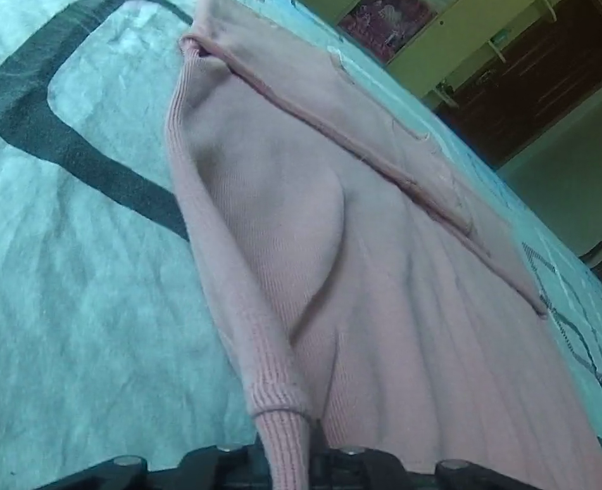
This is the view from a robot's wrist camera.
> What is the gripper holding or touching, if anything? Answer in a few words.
The ribbed end of a pink knit garment.
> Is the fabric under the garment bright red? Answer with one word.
No
> Estimate the camera's range to point (231, 258). Tell me briefly.
Approximately 0.160 m.
> What distance is the pink ribbed knit garment at (367, 240) from the camera at? Answer in a sentence.
I'd say 0.286 m.
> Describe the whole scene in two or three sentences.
A pink knit garment lies partly folded on a light blue-green patterned sheet, with its ribbed end at a dark gripper at the bottom of the view. The camera is tilted, and a pale yellowish piece of furniture or shelving and a dark brown surface are visible in the background.
> Checking: how far is point (427, 114) from my camera right now? Tell me briefly.
Maybe 0.789 m.
> What's the distance to point (487, 386) from the camera position? Tell me briefly.
Looks like 0.278 m.
